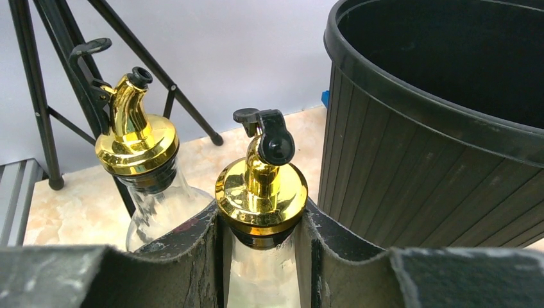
I want to know how far point (434,79) is from the camera. No need to be exact. Spell it out. -> three hundred fourteen millimetres
I want to know how far point (276,244) is from the camera. No need to be exact. Spell it out. -> one hundred six millimetres
I want to know how far point (351,85) is from the camera. No need to be exact. Spell it out. -> one hundred seventy-six millimetres
I want to know how far point (246,38) is from the camera. No need to be exact. Spell it out. -> four hundred seventy-four millimetres
I want to know how far point (24,135) is from the camera. No need to be exact. Spell it out. -> four hundred thirty-one millimetres
I want to know how far point (189,86) is from the camera. No need to be exact. Spell it out. -> four hundred eighty-seven millimetres
What is the depth value of point (305,123)? No need to be exact. Spell it out. -> five hundred forty-two millimetres
Length of the straight line joining point (189,86) and point (246,38)? No need to be exact. Spell it out. -> one hundred twenty-eight millimetres
